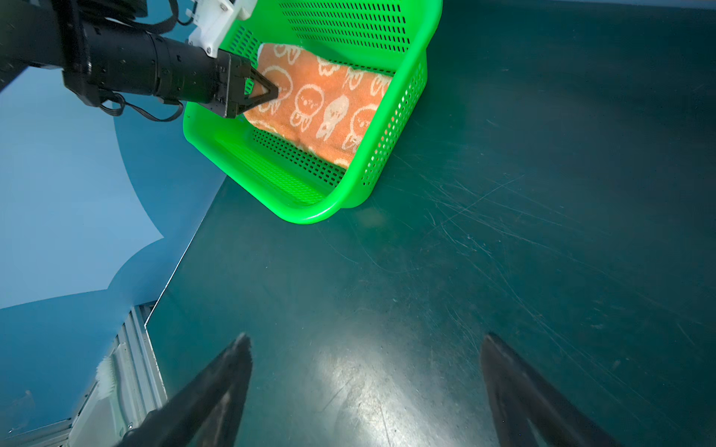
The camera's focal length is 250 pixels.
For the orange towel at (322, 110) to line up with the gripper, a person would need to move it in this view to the right.
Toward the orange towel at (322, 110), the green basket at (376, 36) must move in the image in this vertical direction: down.
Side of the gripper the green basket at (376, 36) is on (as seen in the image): right
